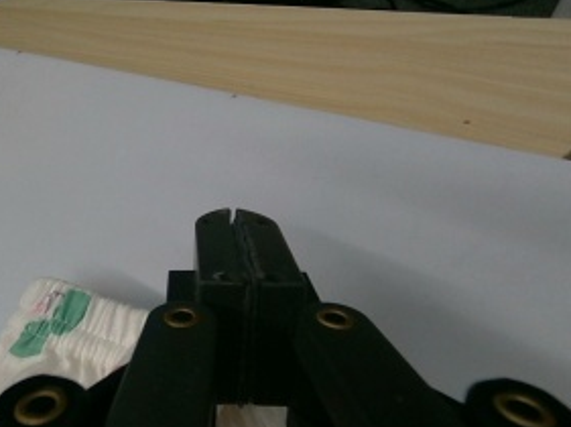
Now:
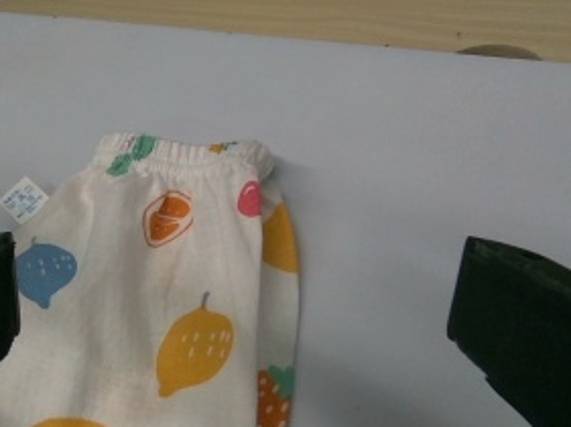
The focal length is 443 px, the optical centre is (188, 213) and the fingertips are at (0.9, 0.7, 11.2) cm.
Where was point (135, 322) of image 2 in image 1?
out of view
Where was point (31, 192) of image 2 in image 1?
out of view
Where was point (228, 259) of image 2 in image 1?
out of view
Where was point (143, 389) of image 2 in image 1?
out of view
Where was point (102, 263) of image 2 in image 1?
out of view
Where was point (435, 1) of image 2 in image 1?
[536, 50]
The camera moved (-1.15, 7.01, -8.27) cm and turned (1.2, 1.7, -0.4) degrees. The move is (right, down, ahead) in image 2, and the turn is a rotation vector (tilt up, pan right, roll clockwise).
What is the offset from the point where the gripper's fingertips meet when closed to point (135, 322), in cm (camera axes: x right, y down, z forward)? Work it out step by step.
Match in image 1: out of view, so can't triangulate
Estimated depth ~ 17.3 cm
Right of the camera = (x - centre x) * depth / focal length = (135 - 188) * 17.3 / 443 = -2.1 cm
Down from the camera = (y - centre y) * depth / focal length = (322 - 213) * 17.3 / 443 = 4.3 cm
From the fingertips = (right, down, depth) - fingertips = (-2.1, 4.3, 17.3) - (0.9, 0.7, 11.2) = (-3.0, 3.6, 6.1) cm
Between the fingers? no
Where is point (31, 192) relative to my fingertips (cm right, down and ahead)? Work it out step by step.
Match in image 1: out of view, so can't triangulate
Estimated depth ~ 24.7 cm
Right of the camera = (x - centre x) * depth / focal length = (31 - 188) * 24.7 / 443 = -8.8 cm
Down from the camera = (y - centre y) * depth / focal length = (192 - 213) * 24.7 / 443 = -1.2 cm
From the fingertips = (right, down, depth) - fingertips = (-8.8, -1.2, 24.7) - (0.9, 0.7, 11.2) = (-9.7, -1.9, 13.5) cm
Between the fingers? no
